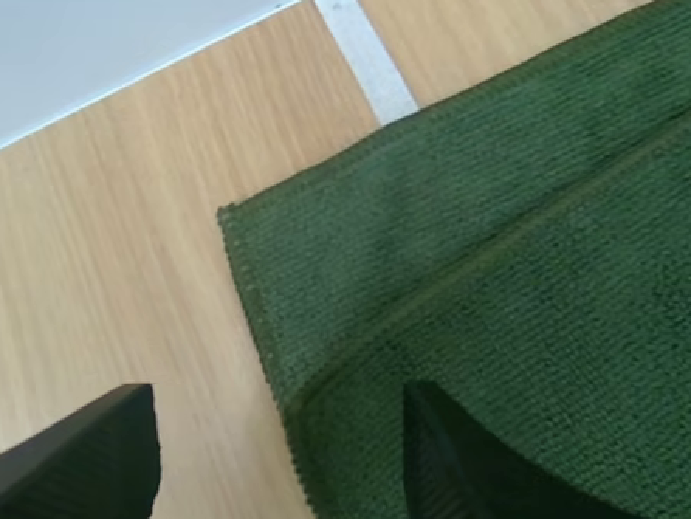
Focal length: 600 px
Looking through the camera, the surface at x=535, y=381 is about 15.1 centimeters away.
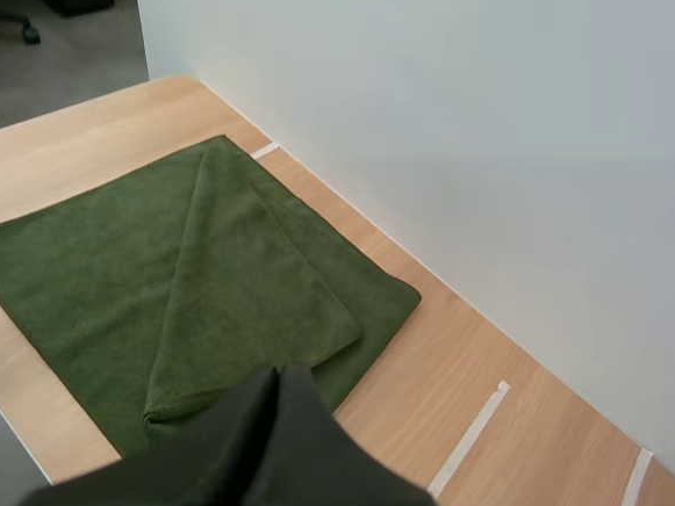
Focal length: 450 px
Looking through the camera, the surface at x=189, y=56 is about 71.1 centimeters away.
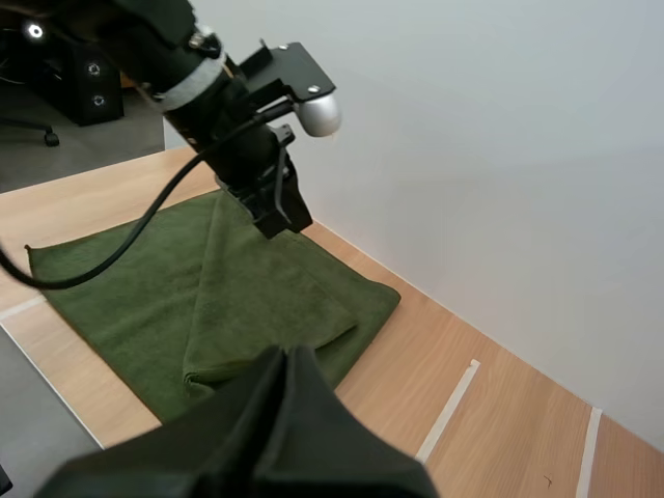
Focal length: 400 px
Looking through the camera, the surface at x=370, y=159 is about 59.5 centimeters away.
